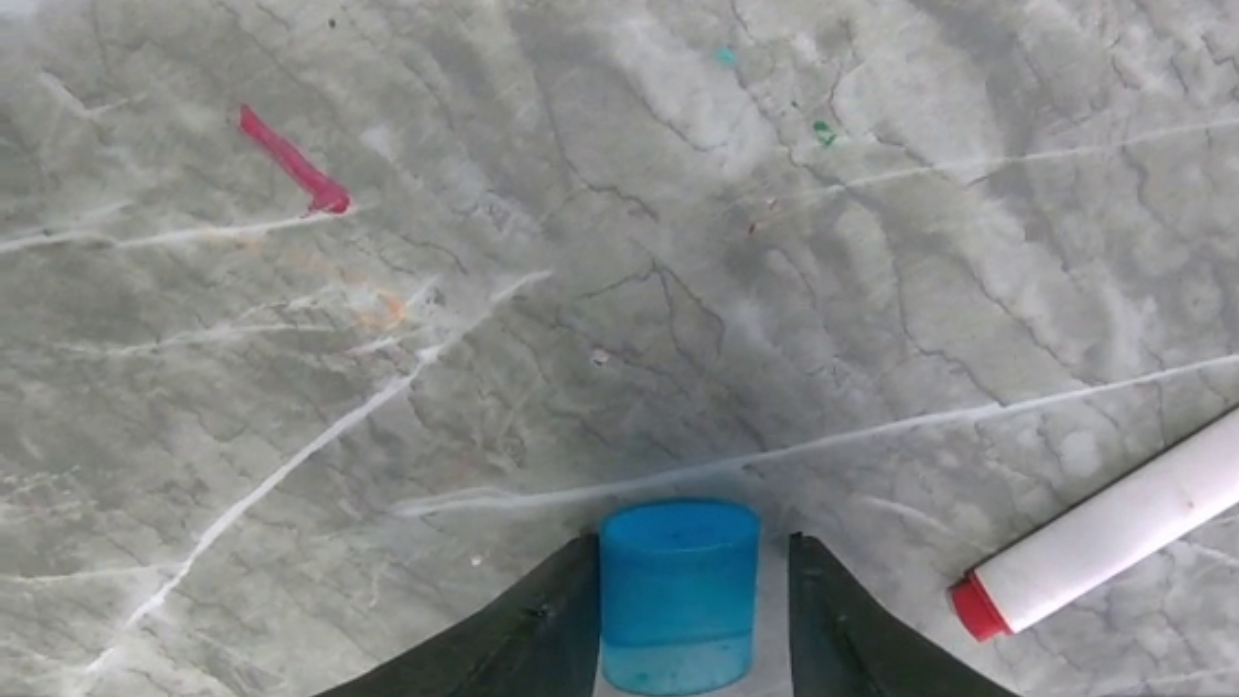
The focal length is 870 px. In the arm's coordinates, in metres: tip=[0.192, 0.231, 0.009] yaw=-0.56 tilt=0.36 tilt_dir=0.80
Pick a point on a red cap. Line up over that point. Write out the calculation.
Red cap: at (982, 618)
Going straight down, the gripper lands at: (691, 556)
Offset right in the image ≈ 0.052 m
Offset up in the image ≈ -0.013 m
Image right, in the arm's axes = (cos(yaw), sin(yaw)) = (cos(-0.56), sin(-0.56)) = (0.847, -0.531)
Image up, in the arm's axes = (-sin(yaw), cos(yaw)) = (0.531, 0.847)
Move = offset right × image right + offset up × image up = 0.052 × (0.847, -0.531) + (-0.013) × (0.531, 0.847) = (0.037, -0.039) m
Target = tip + move = (0.192, 0.231) + (0.037, -0.039) = (0.229, 0.192) m
Distance to move = √(0.037² + (-0.039)²) = 0.054 m
Lined up before moving (within 0.02 m)? 0.054 ≥ 0.02, so no
